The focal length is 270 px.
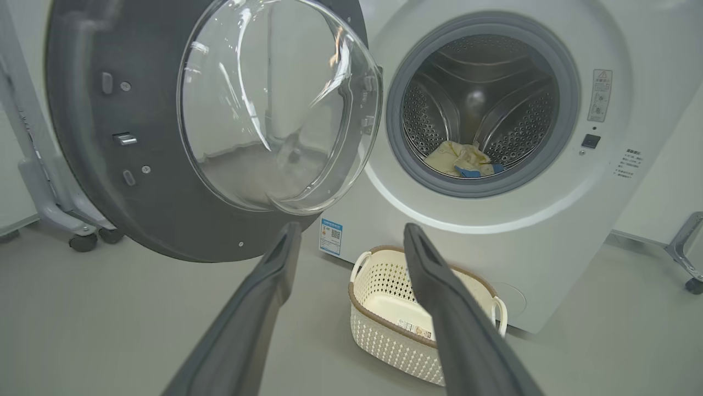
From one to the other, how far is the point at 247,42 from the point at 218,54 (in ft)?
0.102

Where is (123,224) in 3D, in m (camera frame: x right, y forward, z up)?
(-0.214, 0.246, -0.031)

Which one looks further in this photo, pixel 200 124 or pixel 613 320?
pixel 613 320

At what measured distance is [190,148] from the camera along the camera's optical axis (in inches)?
10.37

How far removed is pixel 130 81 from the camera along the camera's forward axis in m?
0.211

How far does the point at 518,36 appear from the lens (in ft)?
1.325

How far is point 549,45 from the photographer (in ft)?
1.286

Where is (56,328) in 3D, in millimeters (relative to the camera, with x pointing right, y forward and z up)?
(-602, 507, -278)

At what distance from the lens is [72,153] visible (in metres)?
0.202

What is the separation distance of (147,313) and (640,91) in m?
0.963

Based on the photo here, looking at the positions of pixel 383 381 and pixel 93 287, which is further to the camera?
pixel 93 287

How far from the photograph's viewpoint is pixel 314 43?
1.011 feet

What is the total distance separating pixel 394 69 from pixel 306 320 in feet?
1.816

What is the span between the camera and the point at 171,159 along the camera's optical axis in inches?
10.13

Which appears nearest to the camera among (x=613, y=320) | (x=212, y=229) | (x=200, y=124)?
(x=200, y=124)

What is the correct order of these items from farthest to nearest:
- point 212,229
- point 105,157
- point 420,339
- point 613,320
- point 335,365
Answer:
point 613,320 → point 335,365 → point 420,339 → point 212,229 → point 105,157

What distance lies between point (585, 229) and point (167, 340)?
2.653 feet

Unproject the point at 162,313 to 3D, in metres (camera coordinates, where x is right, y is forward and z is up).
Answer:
(-0.408, 0.565, -0.264)

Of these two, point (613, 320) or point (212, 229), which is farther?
point (613, 320)

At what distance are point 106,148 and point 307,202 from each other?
21.2 centimetres

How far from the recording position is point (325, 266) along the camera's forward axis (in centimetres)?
74.2

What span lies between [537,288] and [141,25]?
0.721 m

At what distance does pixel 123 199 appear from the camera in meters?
0.235
